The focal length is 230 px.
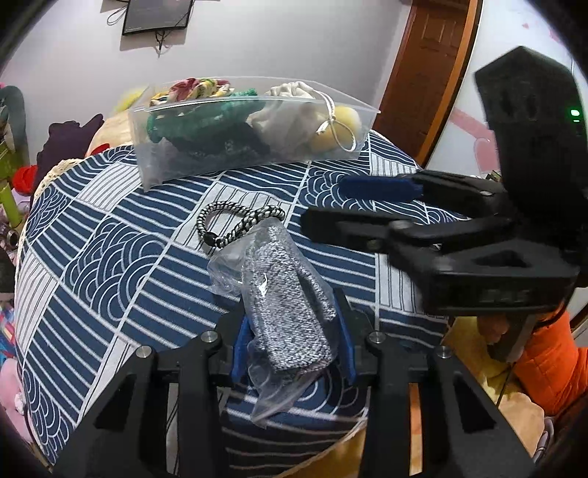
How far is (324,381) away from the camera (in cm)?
9.9

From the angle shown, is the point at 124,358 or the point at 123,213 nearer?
the point at 124,358

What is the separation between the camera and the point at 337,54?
4.580 ft

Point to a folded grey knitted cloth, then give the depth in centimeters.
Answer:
[285,305], 9.6 centimeters

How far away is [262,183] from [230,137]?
0.167ft

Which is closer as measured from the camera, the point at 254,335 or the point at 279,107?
the point at 254,335

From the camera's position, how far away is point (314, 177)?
0.22 meters

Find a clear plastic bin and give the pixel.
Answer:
(254, 158)

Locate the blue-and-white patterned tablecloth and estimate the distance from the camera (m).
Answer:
(110, 257), 0.121 m

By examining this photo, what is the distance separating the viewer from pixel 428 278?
0.06 meters

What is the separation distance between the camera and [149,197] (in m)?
0.17

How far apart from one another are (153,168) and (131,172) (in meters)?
0.06

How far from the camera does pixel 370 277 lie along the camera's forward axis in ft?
0.49

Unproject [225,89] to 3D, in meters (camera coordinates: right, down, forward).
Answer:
(-0.058, -0.125, 0.154)

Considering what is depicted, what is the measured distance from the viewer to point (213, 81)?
14.3 centimetres

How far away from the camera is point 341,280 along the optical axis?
5.72 inches

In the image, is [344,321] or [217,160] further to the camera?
[217,160]

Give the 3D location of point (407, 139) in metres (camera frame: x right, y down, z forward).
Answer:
(1.076, -0.941, 1.814)

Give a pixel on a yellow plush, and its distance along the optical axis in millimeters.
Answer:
(340,129), 222 millimeters

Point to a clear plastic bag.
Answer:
(272, 382)

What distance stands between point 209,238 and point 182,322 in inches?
2.36

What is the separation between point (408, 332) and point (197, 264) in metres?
0.14

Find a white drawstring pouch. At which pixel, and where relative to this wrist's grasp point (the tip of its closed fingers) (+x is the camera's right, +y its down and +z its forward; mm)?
(290, 107), offset (-3, -152, 48)
